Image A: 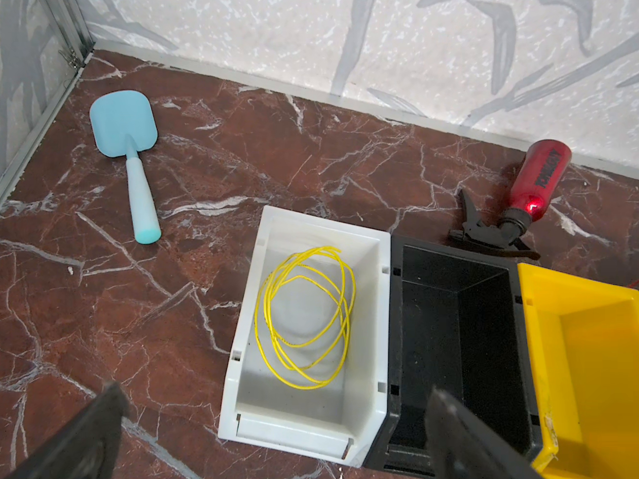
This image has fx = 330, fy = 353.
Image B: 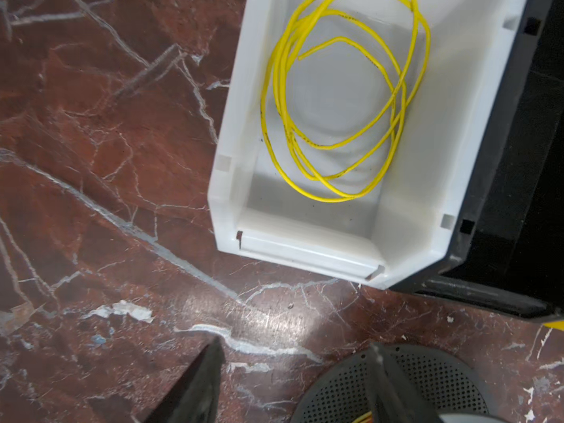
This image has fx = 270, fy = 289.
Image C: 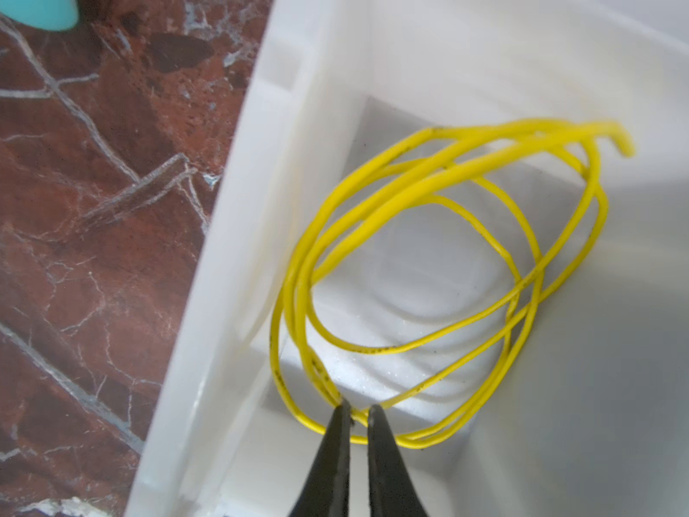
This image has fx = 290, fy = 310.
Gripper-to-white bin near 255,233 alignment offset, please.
Left 19 millimetres; up 67 millimetres.
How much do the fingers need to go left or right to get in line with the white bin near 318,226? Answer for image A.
Right 45 millimetres.
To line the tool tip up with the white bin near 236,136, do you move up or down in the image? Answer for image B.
Up.
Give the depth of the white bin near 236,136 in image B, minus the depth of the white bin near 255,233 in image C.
68 millimetres.
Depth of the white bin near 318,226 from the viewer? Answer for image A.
About 301 millimetres.
